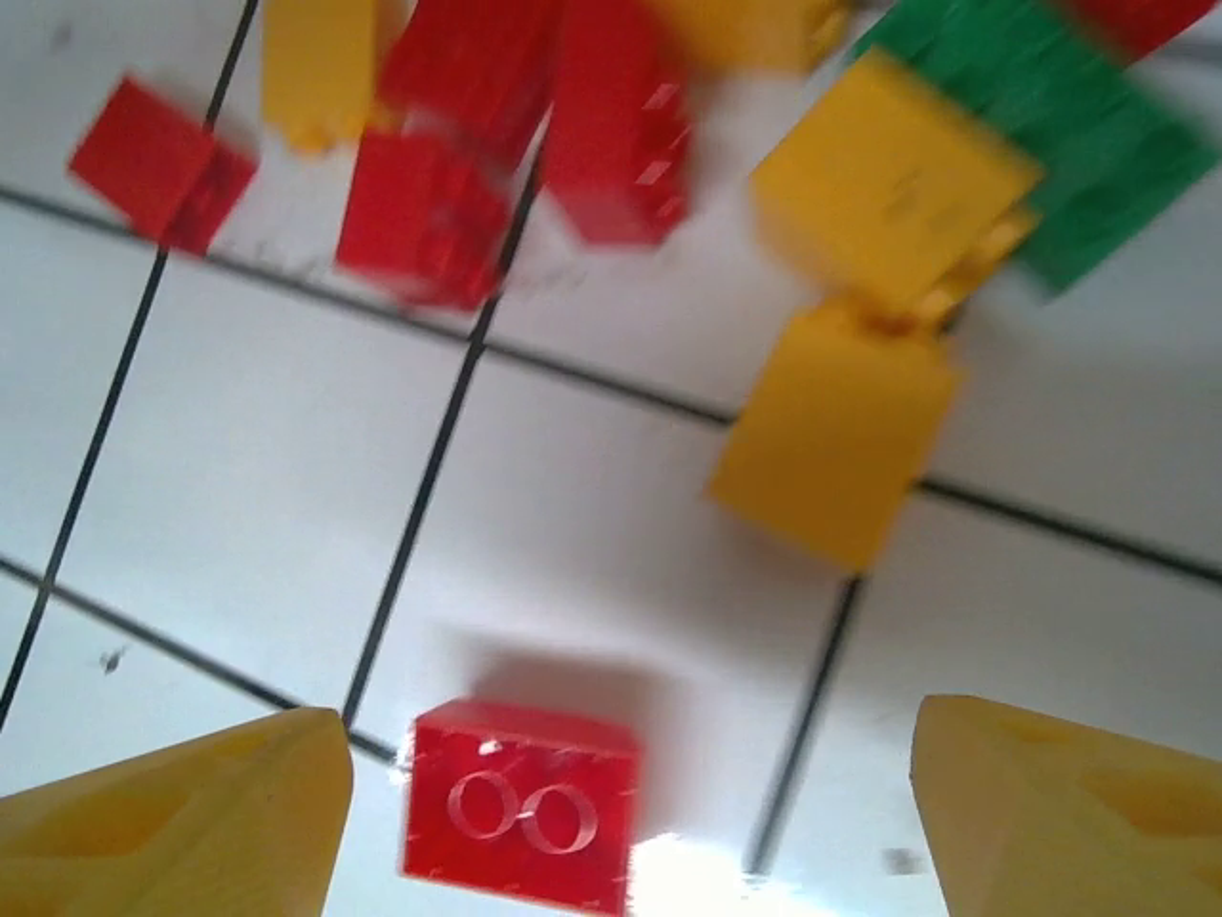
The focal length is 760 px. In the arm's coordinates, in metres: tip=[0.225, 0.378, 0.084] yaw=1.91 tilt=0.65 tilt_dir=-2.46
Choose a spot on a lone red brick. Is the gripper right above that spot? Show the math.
Lone red brick: at (526, 803)
Where the gripper would land: (708, 672)
Error right in the image ≈ -0.035 m
Error up in the image ≈ -0.024 m
Image right, in the arm's axes = (cos(yaw), sin(yaw)) = (cos(1.91), sin(1.91)) = (-0.333, 0.943)
Image up, in the arm's axes = (-sin(yaw), cos(yaw)) = (-0.943, -0.333)
Move = error right × image right + error up × image up = -0.035 × (-0.333, 0.943) + (-0.024) × (-0.943, -0.333) = (0.034, -0.025) m
Goal = tip + move = (0.225, 0.378) + (0.034, -0.025) = (0.259, 0.353) m
Length of the move = √(0.034² + (-0.025)²) = 0.042 m
Lined up (within 0.02 m)? 0.042 ≥ 0.02, so no
